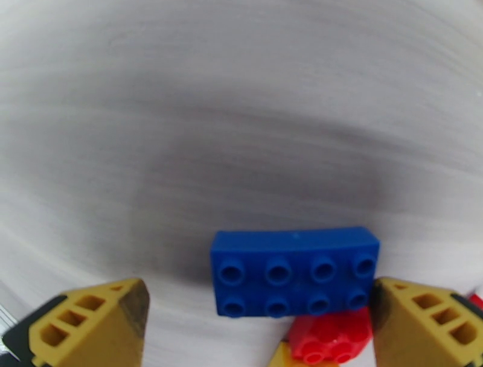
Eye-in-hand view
How far above or below the gripper's pointing line does the red lego at pixel x=329, y=337 sit in the in-hand camera? (in cm) -> 1.7 cm down.
How much left-right adjustment before the fingers are lined up with the blue lego at pixel x=275, y=274? (in cm) -> 0.5 cm to the right.
Looking at this photo, what's the depth of the red lego at pixel x=329, y=337? (in cm) -> 8.7 cm.
Is the red lego at pixel x=329, y=337 leftwards compared to the claw? -> No.
Along the tool's up/down axis, how far is the blue lego at pixel x=275, y=274 from the gripper's pointing line? (in cm) -> 1.7 cm up.
